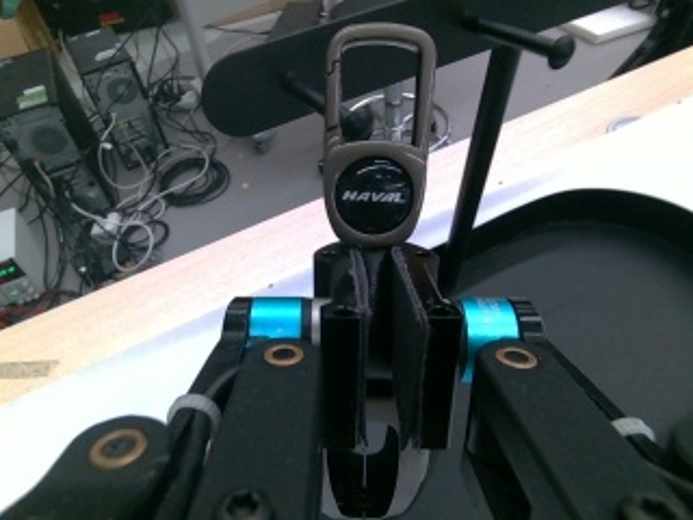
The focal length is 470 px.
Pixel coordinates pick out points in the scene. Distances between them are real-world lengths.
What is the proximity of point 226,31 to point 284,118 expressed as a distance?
196.6 centimetres

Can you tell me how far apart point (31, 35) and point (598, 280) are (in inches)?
94.21

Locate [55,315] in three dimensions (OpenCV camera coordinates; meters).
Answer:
(-0.221, 0.042, 0.344)

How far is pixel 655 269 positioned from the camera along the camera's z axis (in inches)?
12.31

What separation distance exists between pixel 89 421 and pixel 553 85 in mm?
1898

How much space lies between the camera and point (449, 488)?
0.757 ft

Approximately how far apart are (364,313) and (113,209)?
5.114ft

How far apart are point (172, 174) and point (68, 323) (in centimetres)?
135.6

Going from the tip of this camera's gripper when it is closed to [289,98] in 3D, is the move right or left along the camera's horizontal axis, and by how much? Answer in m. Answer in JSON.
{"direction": "left", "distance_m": 0.022}

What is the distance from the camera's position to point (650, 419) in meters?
0.249

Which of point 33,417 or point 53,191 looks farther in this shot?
point 53,191

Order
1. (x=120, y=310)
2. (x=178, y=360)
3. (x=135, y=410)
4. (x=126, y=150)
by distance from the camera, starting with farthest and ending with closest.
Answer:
(x=126, y=150)
(x=120, y=310)
(x=178, y=360)
(x=135, y=410)

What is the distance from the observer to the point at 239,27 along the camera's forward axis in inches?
74.46

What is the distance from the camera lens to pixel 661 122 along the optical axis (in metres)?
0.423

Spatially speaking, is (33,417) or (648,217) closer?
(33,417)

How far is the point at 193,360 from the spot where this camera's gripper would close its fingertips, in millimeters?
210

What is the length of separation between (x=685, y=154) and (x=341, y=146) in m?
0.417

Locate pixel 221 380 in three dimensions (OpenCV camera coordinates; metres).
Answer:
(-0.020, 0.019, 0.074)

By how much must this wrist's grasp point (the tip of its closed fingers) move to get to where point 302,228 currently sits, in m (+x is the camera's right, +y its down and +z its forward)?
(-0.041, -0.033, 0.272)

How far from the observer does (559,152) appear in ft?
1.418

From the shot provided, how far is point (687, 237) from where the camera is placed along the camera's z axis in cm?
30.9

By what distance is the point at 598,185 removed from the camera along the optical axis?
0.372 meters

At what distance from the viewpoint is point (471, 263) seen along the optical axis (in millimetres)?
325

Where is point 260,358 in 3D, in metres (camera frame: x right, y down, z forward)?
(-0.013, 0.015, 0.069)

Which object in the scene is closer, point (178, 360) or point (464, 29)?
point (464, 29)

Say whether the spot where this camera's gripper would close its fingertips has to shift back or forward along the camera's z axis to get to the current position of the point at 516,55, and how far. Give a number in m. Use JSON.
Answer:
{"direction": "forward", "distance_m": 0.072}

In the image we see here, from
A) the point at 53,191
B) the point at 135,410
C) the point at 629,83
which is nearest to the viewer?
the point at 135,410
